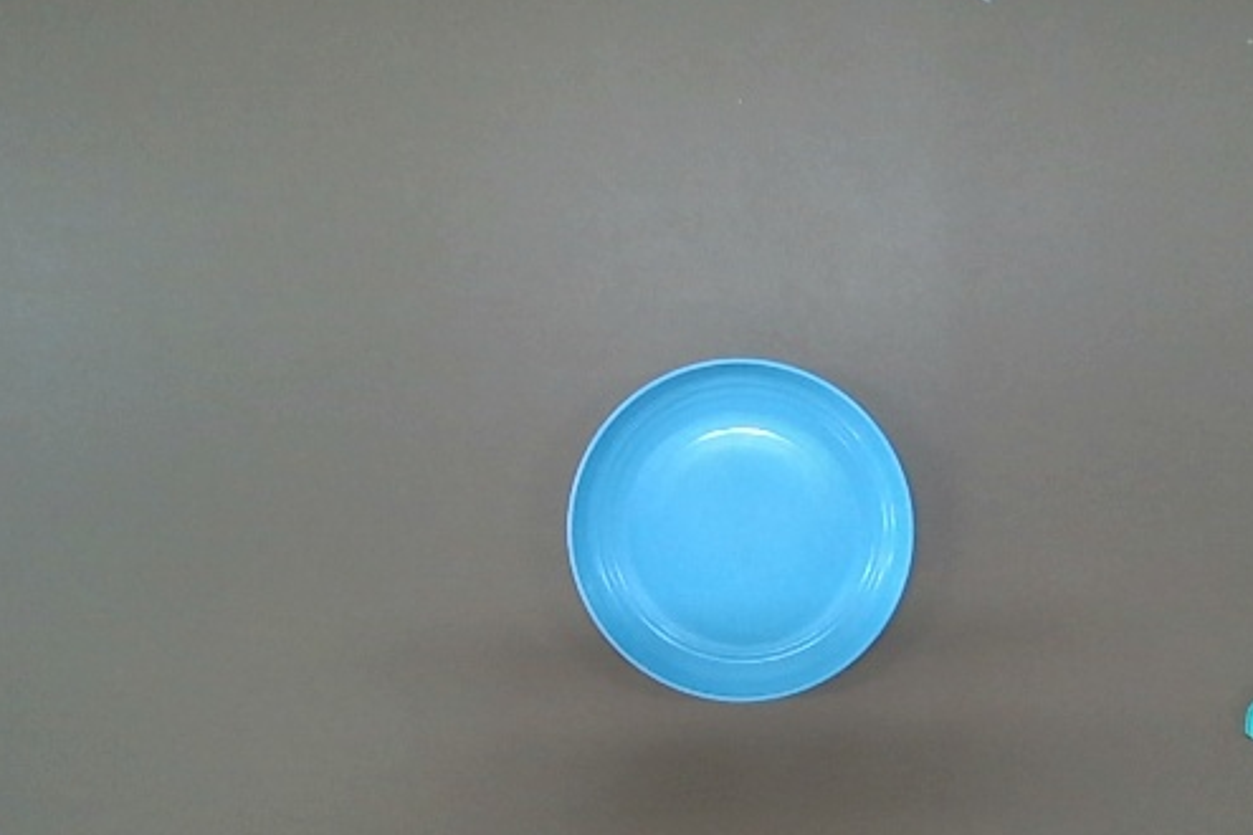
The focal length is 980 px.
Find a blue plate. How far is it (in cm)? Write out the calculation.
Pixel: (740, 507)
Edges: (568, 530), (912, 530)
Span in pixels = 912 - 568 = 344 px
Real span ≈ 19.6 cm
Depth = focal length · real span / span in pixels = 980 · 19.6 / 344 = 55.8 cm
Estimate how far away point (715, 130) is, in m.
0.552
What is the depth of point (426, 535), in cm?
58.6
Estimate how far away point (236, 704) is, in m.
0.603
